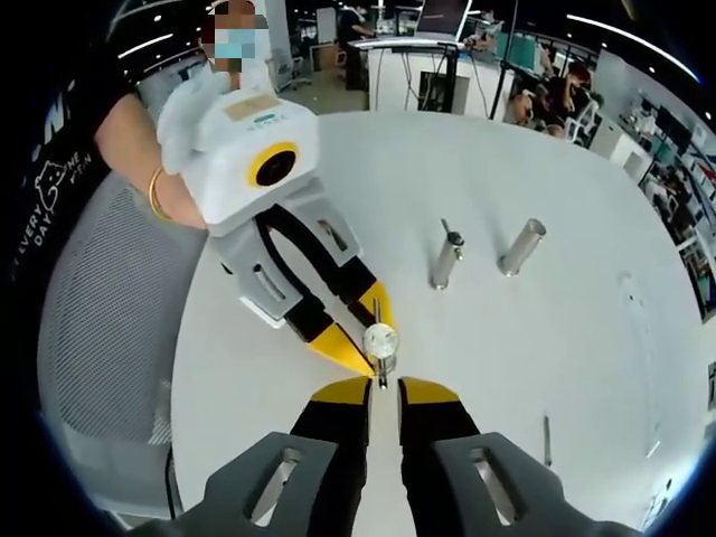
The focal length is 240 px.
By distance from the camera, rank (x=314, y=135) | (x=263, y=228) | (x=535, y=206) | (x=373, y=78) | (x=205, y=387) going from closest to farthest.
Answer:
(x=314, y=135) < (x=263, y=228) < (x=205, y=387) < (x=535, y=206) < (x=373, y=78)

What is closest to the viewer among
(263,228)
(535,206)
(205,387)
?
(263,228)

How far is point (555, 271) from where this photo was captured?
21.5 centimetres

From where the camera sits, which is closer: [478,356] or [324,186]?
[478,356]

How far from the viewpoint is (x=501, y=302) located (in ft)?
0.652

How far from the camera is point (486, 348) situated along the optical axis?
0.582 feet

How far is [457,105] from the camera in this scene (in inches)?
61.95

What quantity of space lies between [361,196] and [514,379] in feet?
0.827

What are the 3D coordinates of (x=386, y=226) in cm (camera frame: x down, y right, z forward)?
(-4.9, 1.3, 24.8)

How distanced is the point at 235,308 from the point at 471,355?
21.8 centimetres

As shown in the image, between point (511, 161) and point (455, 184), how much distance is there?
0.159 meters

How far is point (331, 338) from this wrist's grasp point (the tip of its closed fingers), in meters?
0.038

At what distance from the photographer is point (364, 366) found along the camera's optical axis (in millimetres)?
140

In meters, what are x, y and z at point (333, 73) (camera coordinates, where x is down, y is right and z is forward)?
(-3.980, -0.796, 3.433)

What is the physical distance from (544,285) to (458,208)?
0.134 meters

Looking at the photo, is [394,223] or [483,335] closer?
[483,335]

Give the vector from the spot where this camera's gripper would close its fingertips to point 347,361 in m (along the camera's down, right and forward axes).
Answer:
(-0.008, -0.020, 0.010)

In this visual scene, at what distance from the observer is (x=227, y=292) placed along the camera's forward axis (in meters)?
0.209

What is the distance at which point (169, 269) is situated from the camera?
228mm

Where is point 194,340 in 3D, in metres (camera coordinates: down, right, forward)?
(0.068, -0.180, 0.180)

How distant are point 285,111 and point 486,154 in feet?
1.209

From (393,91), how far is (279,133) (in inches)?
77.12

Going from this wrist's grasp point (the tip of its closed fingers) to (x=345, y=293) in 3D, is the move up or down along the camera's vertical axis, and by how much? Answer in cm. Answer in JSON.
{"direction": "up", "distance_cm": 4.9}

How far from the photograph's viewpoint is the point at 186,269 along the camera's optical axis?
249 mm

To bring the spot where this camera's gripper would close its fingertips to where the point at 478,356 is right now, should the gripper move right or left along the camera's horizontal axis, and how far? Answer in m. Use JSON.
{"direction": "right", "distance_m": 0.082}

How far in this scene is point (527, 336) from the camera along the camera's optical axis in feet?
0.590
